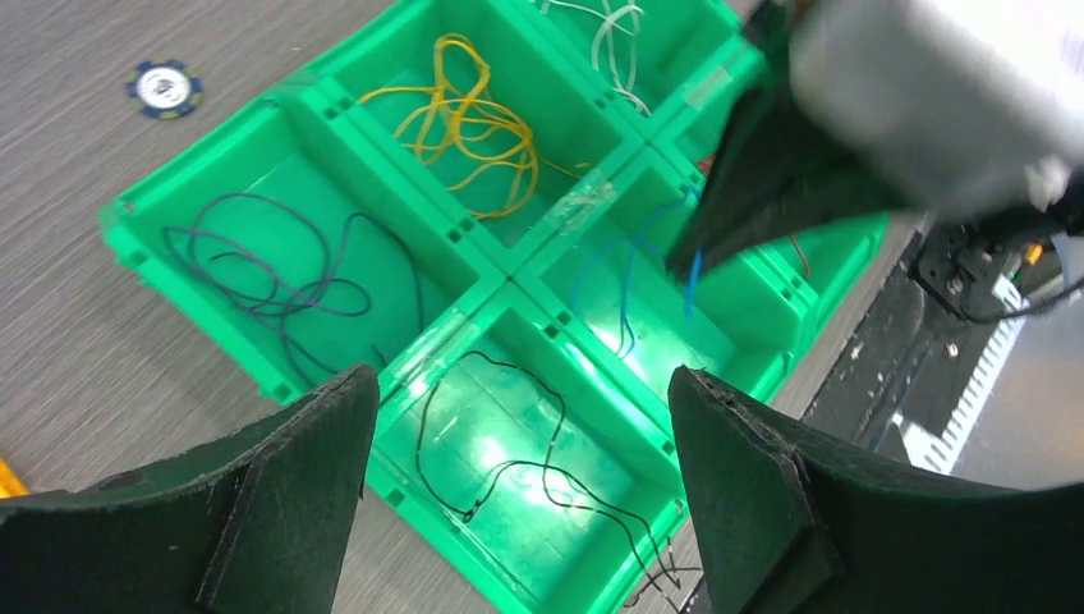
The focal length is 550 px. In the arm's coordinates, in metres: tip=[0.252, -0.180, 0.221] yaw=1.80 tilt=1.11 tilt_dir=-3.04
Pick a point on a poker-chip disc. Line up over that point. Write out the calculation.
Poker-chip disc: at (164, 86)
Going straight down, the gripper lands at: (455, 410)
Offset right in the image ≈ -0.186 m
Offset up in the image ≈ 0.193 m
Image right, in the arm's axes = (cos(yaw), sin(yaw)) = (cos(1.80), sin(1.80)) = (-0.227, 0.974)
Image up, in the arm's axes = (-sin(yaw), cos(yaw)) = (-0.974, -0.227)
Move = offset right · image right + offset up · image up = -0.186 · (-0.227, 0.974) + 0.193 · (-0.974, -0.227) = (-0.146, -0.225) m
Goal = tip + move = (0.252, -0.180) + (-0.146, -0.225) = (0.106, -0.405) m
Distance to move = √((-0.146)² + (-0.225)²) = 0.268 m
Lined up already (within 0.02 m)? 0.268 ≥ 0.02, so no
